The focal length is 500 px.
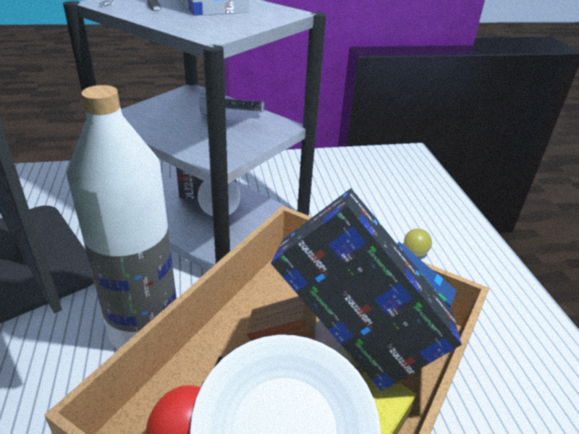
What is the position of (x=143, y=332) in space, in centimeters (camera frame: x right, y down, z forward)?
(-15.4, 12.2, 52.4)

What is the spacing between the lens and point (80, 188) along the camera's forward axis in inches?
18.00

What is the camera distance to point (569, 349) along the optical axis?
629mm

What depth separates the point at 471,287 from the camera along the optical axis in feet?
1.99

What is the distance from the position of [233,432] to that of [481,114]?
1.71 metres

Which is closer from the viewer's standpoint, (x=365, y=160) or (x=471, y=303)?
(x=471, y=303)

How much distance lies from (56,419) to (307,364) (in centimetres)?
23.3

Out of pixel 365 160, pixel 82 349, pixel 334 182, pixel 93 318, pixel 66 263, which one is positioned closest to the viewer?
pixel 82 349

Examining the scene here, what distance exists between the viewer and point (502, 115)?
188.1 cm

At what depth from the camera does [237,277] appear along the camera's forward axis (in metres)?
0.66

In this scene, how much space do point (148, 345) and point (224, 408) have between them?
125 mm

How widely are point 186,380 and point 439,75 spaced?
1.50 m

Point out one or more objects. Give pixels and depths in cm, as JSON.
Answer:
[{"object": "block", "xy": [282, 320], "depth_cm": 55.1}, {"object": "ball", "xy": [418, 241], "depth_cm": 73.4}, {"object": "box", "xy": [367, 291], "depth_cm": 47.1}, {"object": "bottle", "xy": [121, 217], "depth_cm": 47.4}]

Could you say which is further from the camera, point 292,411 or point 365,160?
point 365,160

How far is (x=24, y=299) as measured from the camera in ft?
2.10

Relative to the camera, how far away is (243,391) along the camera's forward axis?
47.3 cm

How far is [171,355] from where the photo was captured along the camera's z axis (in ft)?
1.92

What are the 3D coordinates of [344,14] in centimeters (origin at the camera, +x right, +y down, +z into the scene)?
(18.5, -67.7, 165.0)
